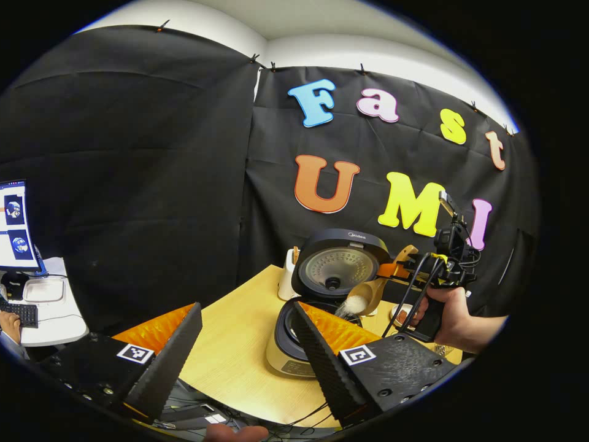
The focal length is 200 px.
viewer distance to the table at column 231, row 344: 41 centimeters
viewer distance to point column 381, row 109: 78 centimeters
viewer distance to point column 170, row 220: 69 centimeters
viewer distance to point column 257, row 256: 108 centimeters
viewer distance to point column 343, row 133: 88 centimeters
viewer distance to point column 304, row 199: 97 centimeters
